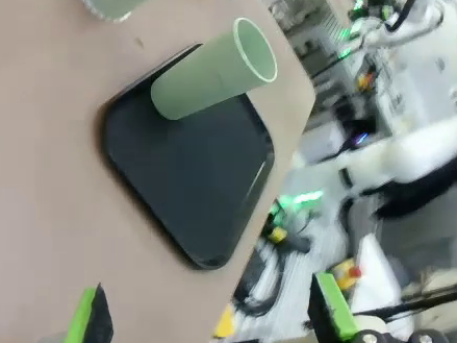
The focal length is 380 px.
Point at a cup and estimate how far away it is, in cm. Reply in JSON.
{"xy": [234, 64], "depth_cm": 41.6}
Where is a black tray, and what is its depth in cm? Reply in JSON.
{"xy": [198, 169], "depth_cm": 54.0}
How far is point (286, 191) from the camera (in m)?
1.00
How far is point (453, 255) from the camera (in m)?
3.06
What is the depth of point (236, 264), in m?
0.54
